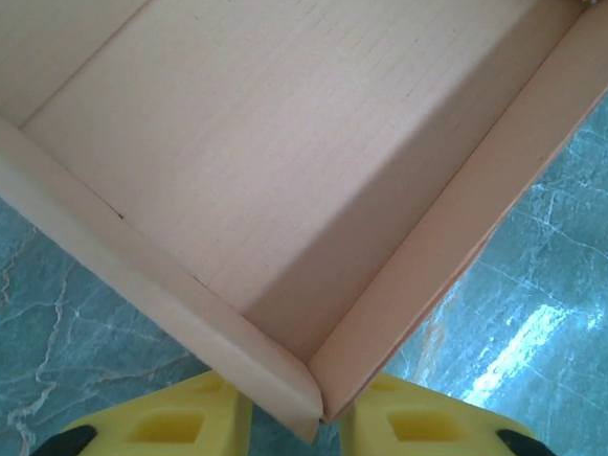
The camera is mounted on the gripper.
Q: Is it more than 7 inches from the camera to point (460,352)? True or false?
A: False.
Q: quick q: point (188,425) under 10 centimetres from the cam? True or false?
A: True.
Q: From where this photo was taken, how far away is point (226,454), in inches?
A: Roughly 2.6 inches.
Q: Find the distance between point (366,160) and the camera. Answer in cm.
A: The camera is 11.6 centimetres from point (366,160).
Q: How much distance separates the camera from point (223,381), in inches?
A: About 3.2 inches from the camera.
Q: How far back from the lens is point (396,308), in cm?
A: It's about 8.8 centimetres away.
